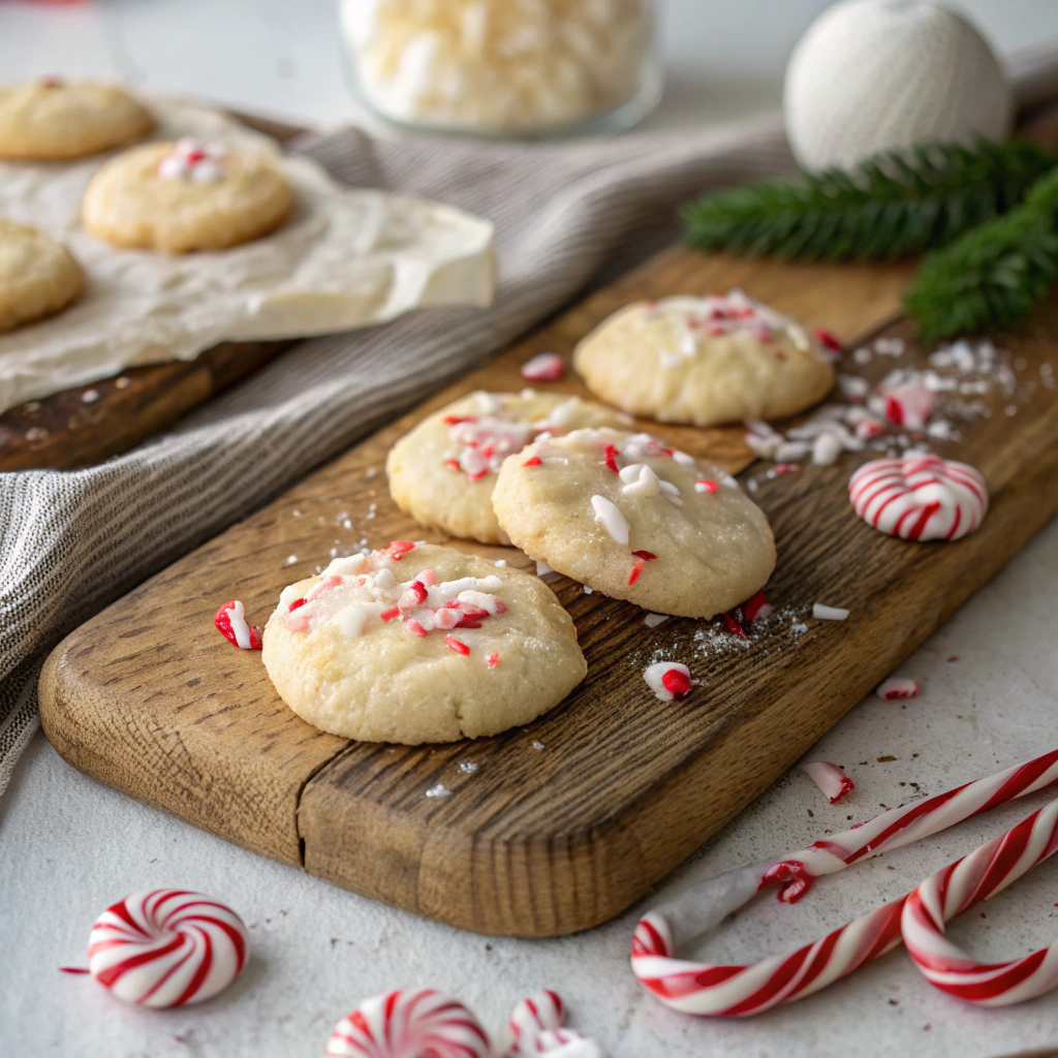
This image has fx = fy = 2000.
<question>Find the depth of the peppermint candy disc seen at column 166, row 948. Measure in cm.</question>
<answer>32.6 cm.</answer>
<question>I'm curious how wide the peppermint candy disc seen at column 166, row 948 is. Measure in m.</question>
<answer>0.026 m.</answer>
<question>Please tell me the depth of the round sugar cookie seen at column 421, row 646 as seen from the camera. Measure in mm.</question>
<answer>352 mm.</answer>
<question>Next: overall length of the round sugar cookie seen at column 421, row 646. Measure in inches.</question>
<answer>2.2 in.</answer>
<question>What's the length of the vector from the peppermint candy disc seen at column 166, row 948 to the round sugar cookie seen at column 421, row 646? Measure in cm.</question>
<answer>6.8 cm.</answer>
